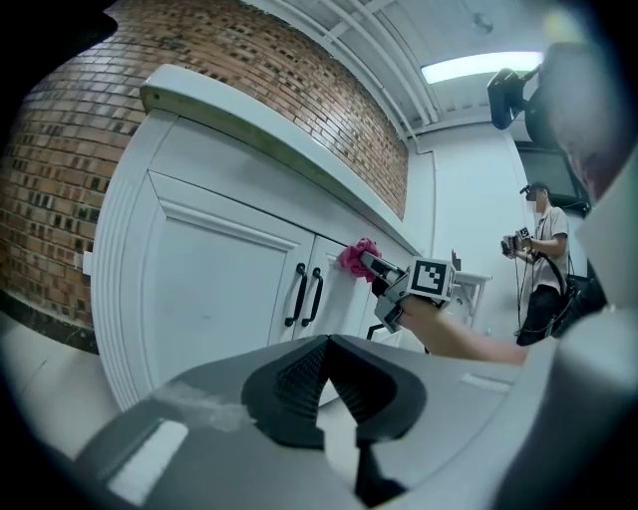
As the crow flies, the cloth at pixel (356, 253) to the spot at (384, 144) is 162cm.
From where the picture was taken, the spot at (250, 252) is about 22cm away.
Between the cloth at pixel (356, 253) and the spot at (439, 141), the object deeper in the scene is the spot at (439, 141).
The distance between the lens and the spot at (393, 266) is 28cm.
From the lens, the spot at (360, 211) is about 36cm away.
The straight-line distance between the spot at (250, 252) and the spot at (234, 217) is 6cm.
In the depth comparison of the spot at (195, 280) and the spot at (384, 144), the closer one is the spot at (195, 280).
